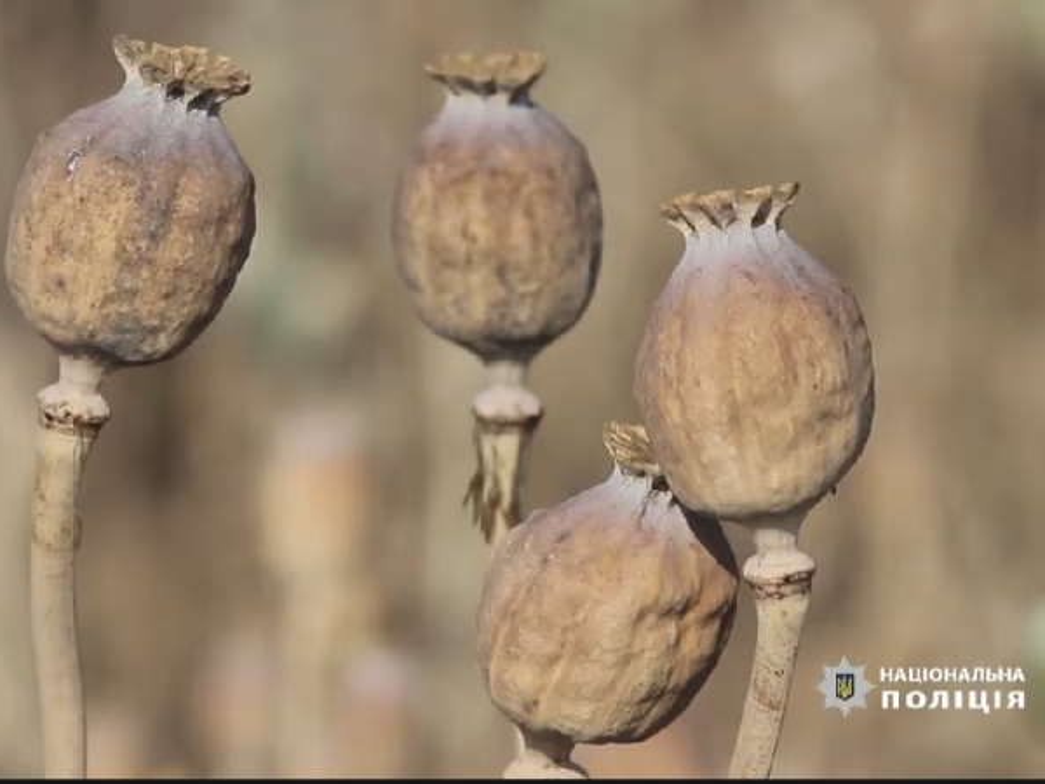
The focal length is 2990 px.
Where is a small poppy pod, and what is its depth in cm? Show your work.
Position in the image: (753, 364)
Edges: (735, 194), (767, 514)
Span in the image = √((767 - 735)² + (514 - 194)²) = 322 px
Actual span ≈ 4.4 cm
Distance from the camera = focal length × actual span / span in the image = 2990 × 4.4 / 322 = 40.9 cm
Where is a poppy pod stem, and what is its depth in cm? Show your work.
Position in the image: (58, 558)
Edges: (54, 777), (68, 356)
Span in the image = √((68 - 54)² + (777 - 356)²) = 421 px
Actual span ≈ 6.2 cm
Distance from the camera = focal length × actual span / span in the image = 2990 × 6.2 / 421 = 44.0 cm
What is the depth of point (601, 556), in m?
0.425
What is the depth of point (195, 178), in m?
0.427
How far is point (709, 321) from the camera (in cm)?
40.5
